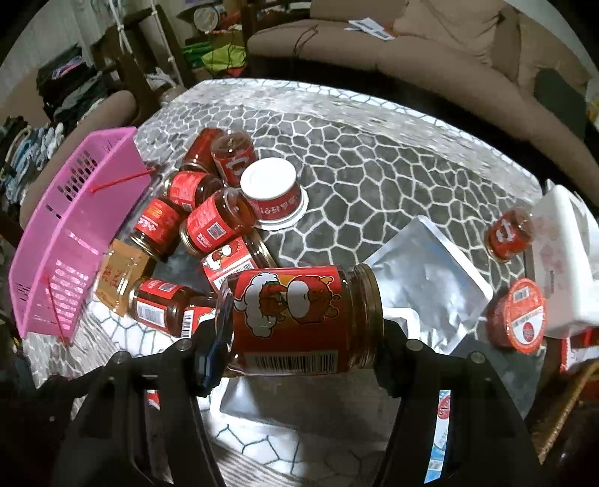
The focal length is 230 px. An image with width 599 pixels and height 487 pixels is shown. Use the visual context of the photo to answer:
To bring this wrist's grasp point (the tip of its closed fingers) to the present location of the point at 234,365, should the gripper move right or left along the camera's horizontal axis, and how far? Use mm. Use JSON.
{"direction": "left", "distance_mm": 28}

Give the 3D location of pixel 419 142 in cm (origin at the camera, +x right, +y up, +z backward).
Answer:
(18.2, 15.1, -29.3)

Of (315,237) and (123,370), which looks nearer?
(123,370)

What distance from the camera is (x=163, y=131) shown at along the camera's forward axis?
0.38 meters

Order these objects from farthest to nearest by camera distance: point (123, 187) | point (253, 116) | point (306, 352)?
point (253, 116)
point (123, 187)
point (306, 352)

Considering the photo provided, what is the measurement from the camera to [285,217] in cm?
24.0

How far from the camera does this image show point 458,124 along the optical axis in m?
0.54

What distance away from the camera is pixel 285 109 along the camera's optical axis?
0.36m

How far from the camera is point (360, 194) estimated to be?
255mm

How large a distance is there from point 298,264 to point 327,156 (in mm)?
154

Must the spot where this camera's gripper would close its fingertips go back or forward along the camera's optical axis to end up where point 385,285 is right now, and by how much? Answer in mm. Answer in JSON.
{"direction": "forward", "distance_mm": 72}

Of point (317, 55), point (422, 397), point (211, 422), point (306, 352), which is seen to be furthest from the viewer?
point (317, 55)

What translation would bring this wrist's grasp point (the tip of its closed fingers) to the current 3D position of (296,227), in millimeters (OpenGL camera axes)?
(-4, 53, -114)

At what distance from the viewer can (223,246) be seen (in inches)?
8.06

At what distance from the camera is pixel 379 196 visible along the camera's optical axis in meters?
0.25

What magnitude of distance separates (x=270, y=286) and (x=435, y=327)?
169 millimetres

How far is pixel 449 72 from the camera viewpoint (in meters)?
0.43

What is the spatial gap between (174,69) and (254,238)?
1535 millimetres

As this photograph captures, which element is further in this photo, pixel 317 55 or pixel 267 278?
pixel 317 55

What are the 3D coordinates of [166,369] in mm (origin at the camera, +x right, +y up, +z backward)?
(-46, -44, -63)

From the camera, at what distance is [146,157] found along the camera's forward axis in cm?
34.8

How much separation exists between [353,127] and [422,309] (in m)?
0.27

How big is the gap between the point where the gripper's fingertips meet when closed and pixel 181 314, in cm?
10.8

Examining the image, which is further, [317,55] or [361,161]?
[317,55]

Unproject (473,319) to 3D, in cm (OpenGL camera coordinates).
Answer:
(17.3, -7.6, -17.2)

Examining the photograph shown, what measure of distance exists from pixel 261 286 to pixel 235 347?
2.8 centimetres

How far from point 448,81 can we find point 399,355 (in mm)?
746
